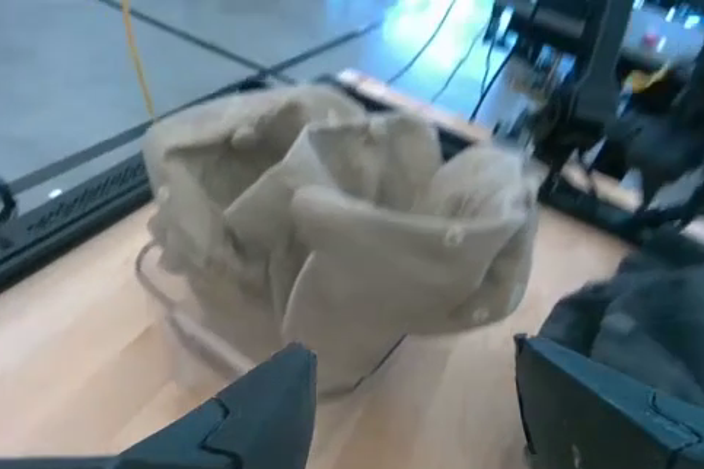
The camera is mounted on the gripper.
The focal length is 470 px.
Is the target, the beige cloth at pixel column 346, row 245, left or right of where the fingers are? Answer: Left.
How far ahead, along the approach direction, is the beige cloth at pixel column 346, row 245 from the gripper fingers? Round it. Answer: Estimated 0.12 meters.
